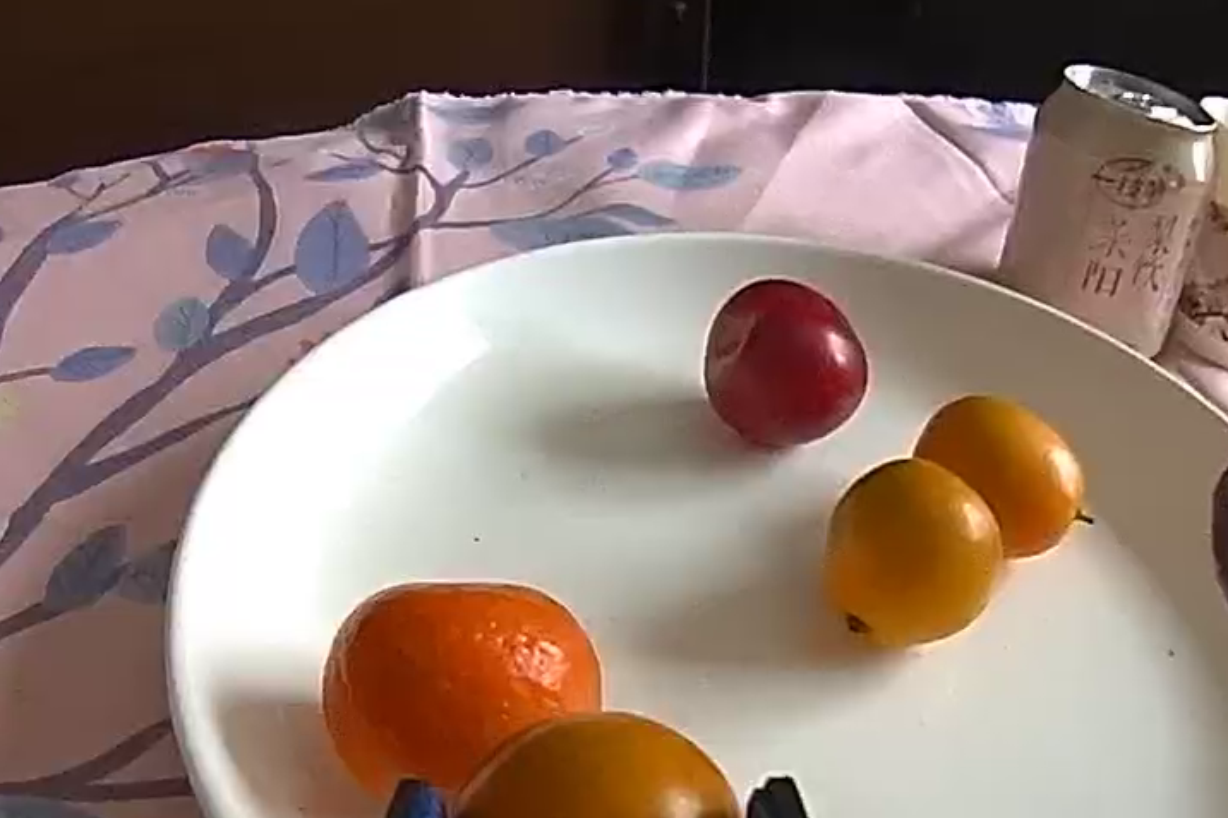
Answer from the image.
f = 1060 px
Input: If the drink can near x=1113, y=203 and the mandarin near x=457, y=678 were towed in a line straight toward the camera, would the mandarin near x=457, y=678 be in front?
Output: yes
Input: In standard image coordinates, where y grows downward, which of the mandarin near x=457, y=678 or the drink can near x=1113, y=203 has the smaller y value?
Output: the drink can
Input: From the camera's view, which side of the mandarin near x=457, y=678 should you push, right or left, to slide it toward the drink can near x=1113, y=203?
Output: left
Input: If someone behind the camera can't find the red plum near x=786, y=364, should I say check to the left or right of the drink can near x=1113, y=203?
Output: left
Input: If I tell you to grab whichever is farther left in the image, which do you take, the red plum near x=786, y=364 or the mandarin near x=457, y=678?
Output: the mandarin
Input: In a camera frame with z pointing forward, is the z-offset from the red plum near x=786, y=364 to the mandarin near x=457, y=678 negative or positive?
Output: negative
